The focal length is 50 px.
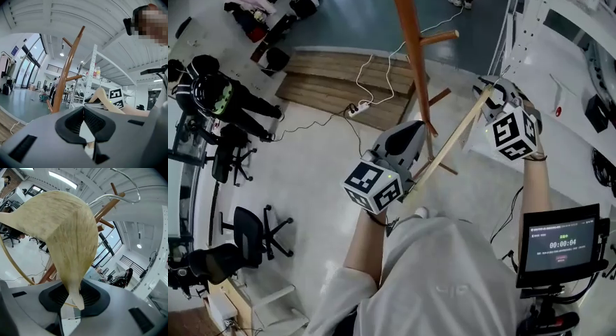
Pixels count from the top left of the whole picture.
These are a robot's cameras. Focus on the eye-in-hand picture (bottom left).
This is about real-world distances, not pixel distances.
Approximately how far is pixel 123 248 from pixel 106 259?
243.7 cm

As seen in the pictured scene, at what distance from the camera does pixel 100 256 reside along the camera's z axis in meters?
5.103

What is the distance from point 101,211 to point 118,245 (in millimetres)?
6489

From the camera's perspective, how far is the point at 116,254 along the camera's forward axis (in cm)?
550.8

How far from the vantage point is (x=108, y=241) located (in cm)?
457.0

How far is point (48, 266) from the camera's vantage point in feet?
4.567

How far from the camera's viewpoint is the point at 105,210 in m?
0.200

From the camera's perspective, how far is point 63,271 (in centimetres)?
6.7

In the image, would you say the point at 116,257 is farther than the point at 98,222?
Yes

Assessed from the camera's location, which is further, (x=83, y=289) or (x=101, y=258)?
(x=101, y=258)

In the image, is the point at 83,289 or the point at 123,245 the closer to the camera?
the point at 83,289

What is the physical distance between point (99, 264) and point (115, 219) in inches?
183.29

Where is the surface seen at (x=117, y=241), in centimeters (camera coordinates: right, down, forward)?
(350.4, -106.6, 504.3)

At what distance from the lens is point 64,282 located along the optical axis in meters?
0.074

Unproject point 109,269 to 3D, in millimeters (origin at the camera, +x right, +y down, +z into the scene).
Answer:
(2971, 2006, 5675)

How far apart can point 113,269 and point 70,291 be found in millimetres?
6931

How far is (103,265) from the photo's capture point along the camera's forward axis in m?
5.697
